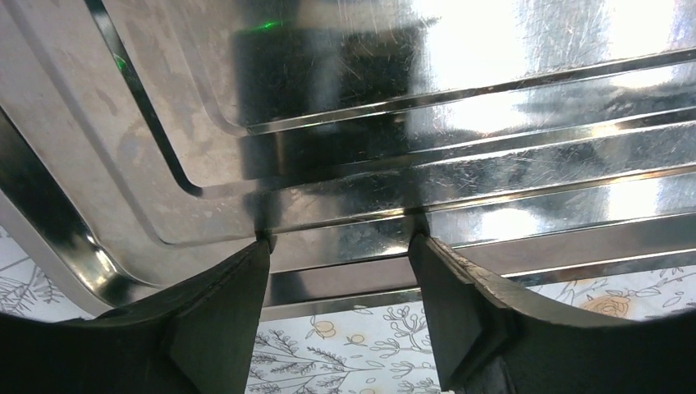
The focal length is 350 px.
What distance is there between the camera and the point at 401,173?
0.433 feet

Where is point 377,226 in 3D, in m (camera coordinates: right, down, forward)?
(0.012, 0.011, 0.145)

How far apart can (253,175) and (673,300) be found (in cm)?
21.3

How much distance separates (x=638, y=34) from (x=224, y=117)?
0.13 metres

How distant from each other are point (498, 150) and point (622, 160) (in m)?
0.05

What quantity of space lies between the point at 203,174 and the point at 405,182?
76 millimetres

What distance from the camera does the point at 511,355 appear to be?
6.7cm

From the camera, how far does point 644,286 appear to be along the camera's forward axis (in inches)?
6.72

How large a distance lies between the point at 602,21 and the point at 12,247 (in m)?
0.23

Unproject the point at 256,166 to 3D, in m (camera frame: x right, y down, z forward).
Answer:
(-0.034, -0.013, 0.130)

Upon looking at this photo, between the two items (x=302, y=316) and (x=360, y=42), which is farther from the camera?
(x=302, y=316)

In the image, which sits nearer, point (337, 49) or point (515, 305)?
point (515, 305)

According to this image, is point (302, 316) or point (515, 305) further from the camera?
point (302, 316)

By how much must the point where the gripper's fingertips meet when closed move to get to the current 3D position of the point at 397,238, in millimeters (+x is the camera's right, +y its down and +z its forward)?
(22, -3, -1)

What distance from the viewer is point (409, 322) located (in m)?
0.18

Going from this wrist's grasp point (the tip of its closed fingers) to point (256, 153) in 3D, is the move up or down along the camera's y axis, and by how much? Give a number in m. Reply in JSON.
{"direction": "up", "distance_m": 0.036}

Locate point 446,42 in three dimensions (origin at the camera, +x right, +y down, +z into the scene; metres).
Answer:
(0.030, -0.048, 0.107)

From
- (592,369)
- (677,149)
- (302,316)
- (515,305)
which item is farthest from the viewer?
(302,316)

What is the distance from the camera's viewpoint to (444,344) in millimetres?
111

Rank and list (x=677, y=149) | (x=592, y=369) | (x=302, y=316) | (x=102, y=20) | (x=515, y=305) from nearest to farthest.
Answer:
(x=592, y=369)
(x=515, y=305)
(x=102, y=20)
(x=677, y=149)
(x=302, y=316)

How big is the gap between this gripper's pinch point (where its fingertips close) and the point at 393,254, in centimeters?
2.2

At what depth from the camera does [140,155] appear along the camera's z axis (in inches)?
4.99

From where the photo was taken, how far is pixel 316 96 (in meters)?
0.12

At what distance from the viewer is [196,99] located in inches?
4.56

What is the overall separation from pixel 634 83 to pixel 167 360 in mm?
152

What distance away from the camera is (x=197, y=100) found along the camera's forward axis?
11.6 cm

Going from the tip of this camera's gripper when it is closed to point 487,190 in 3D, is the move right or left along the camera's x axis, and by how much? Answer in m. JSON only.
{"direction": "right", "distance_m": 0.055}
